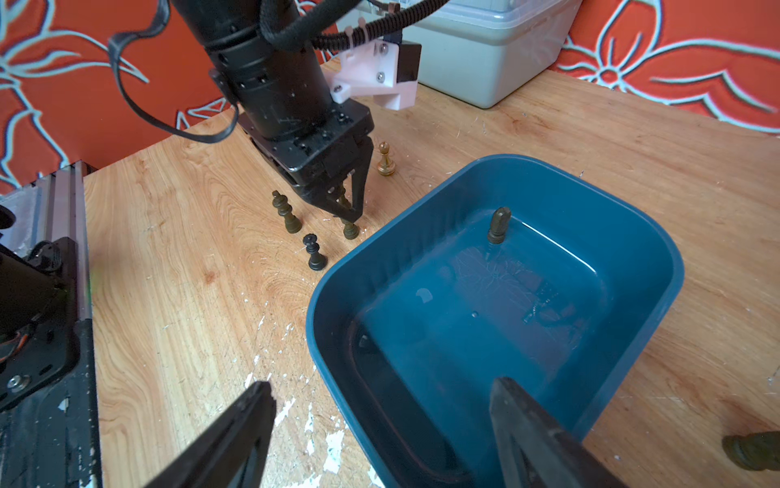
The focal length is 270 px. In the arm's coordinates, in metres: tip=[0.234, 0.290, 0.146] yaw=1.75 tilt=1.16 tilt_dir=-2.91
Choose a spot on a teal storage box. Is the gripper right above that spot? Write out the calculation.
Teal storage box: pixel (485, 321)
Going straight down, the gripper lands at: (403, 439)
Offset right in the picture: about 0.074 m
Offset up in the picture: about 0.079 m
Picture right, in the arm's axes = (cos(yaw), sin(yaw)) = (cos(1.75), sin(1.75)) = (-0.178, 0.984)
Picture up, in the arm's axes = (-sin(yaw), cos(yaw)) = (-0.984, -0.178)
Move = offset right * picture right + offset up * picture up = 0.074 * (-0.178, 0.984) + 0.079 * (-0.984, -0.178) = (-0.091, 0.059) m
New position = tip + move = (0.234, 0.290) + (-0.091, 0.059) = (0.143, 0.349) m
Distance to move = sqrt((-0.091)^2 + 0.059^2) = 0.108 m
Lined up (within 0.02 m)? 0.108 >= 0.02, so no
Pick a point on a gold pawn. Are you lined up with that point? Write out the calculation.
Gold pawn: pixel (385, 159)
Going straight down, the gripper lands at: (403, 439)
Offset right in the picture: about -0.012 m
Offset up in the picture: about 0.287 m
Picture right, in the arm's axes = (cos(yaw), sin(yaw)) = (cos(1.75), sin(1.75)) = (-0.178, 0.984)
Picture up, in the arm's axes = (-sin(yaw), cos(yaw)) = (-0.984, -0.178)
Move = offset right * picture right + offset up * picture up = -0.012 * (-0.178, 0.984) + 0.287 * (-0.984, -0.178) = (-0.280, -0.063) m
New position = tip + move = (0.234, 0.290) + (-0.280, -0.063) = (-0.046, 0.227) m
Distance to move = sqrt((-0.280)^2 + (-0.063)^2) = 0.287 m
Lined up (within 0.02 m)? 0.287 >= 0.02, so no
